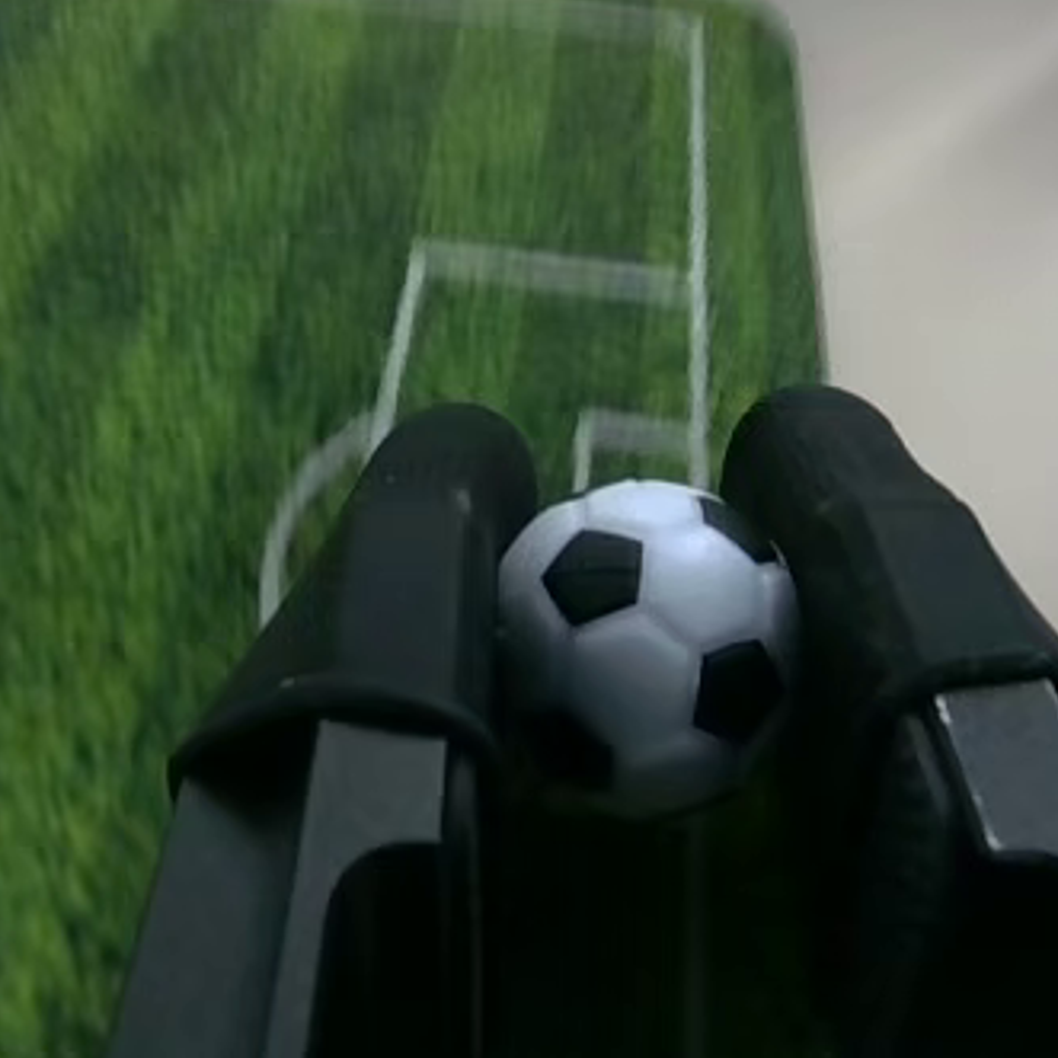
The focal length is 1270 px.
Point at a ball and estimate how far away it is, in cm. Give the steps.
Location: (644, 596)
Edge pixels: (648, 484), (648, 816)
Size in pixels = 816 - 484 = 332 px
Real size: about 2.2 cm
Depth = focal length * real size / size in pixels = 1270 * 2.2 / 332 = 8.4 cm
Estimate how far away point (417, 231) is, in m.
0.136
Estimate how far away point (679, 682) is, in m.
0.076
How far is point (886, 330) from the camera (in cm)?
13.1
